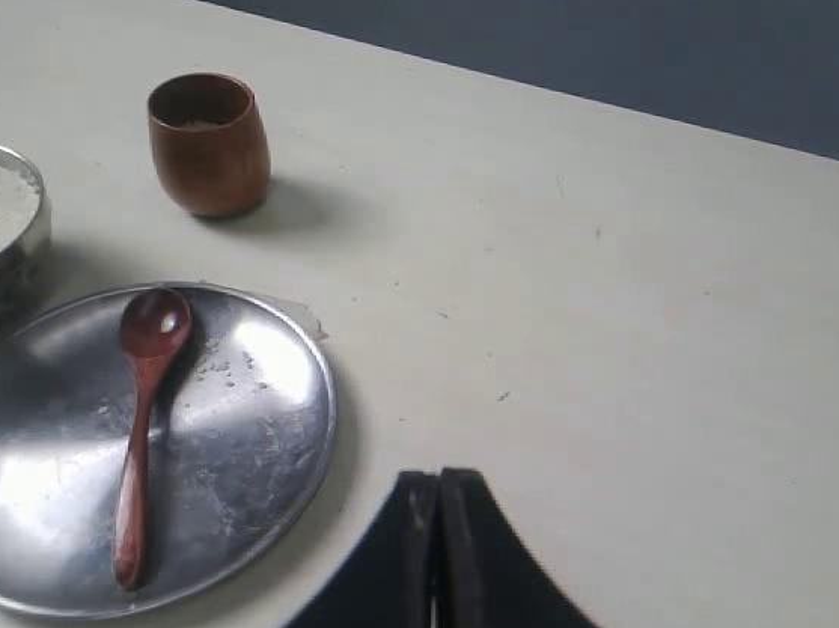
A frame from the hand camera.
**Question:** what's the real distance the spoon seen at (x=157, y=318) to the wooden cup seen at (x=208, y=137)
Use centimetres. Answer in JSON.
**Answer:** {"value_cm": 11.5}

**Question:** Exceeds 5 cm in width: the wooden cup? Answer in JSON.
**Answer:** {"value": true}

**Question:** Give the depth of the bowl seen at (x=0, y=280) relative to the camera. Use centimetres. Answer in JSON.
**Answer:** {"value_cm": 39.8}

